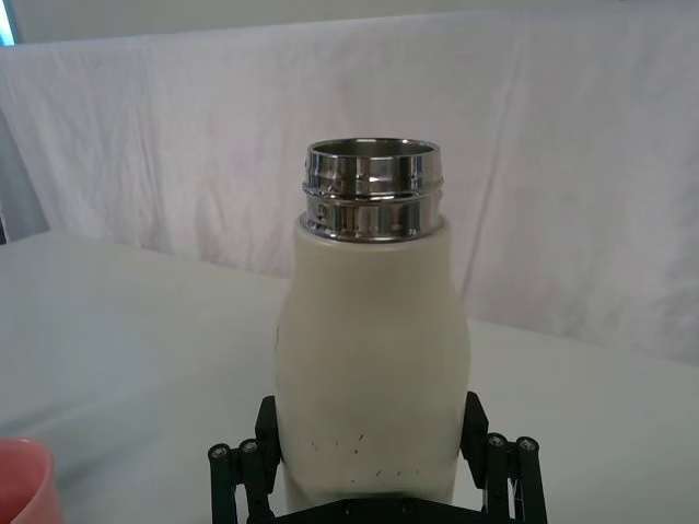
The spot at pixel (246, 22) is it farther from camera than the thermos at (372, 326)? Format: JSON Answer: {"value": true}
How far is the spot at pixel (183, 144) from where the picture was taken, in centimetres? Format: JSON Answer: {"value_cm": 65.4}
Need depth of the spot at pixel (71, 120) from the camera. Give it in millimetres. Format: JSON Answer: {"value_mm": 744}
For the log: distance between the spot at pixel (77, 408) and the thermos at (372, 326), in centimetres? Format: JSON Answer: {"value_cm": 34.0}
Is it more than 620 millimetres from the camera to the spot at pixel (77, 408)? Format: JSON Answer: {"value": false}
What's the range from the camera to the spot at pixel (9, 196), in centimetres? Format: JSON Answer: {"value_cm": 87.5}
